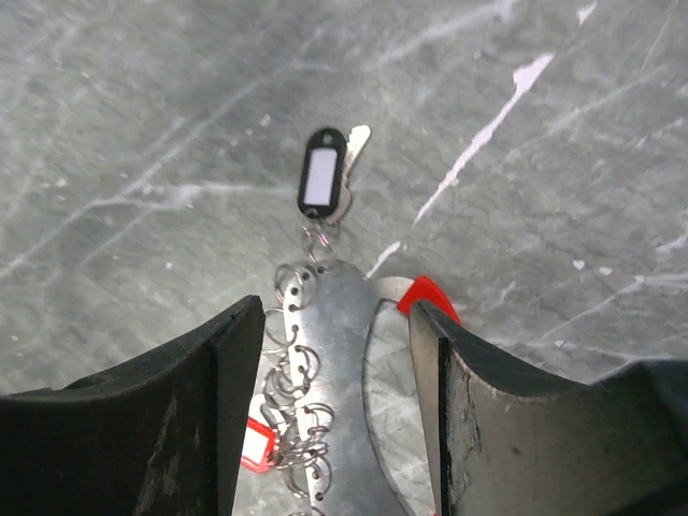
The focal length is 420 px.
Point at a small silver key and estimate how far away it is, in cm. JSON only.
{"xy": [359, 134], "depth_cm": 21.7}
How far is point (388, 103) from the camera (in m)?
0.215
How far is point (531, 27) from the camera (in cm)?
20.0
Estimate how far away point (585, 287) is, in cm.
18.3
